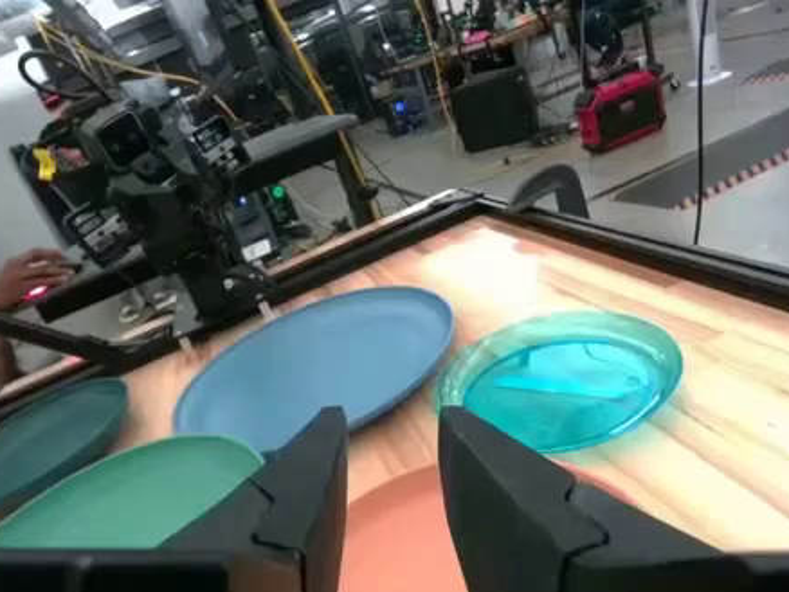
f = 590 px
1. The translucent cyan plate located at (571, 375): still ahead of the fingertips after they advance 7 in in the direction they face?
yes
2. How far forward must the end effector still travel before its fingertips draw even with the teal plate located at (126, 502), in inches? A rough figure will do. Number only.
10
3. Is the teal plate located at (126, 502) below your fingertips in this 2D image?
yes
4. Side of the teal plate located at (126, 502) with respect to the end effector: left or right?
left
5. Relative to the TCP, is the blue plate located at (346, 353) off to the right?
no
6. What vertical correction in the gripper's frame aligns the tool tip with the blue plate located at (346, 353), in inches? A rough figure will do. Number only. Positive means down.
6
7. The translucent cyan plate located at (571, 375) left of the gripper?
no
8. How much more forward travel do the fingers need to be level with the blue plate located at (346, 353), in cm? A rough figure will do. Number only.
40
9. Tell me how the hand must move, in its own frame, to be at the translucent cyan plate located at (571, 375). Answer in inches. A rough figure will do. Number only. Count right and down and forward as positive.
[6, 4, 10]
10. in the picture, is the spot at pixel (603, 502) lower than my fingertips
yes
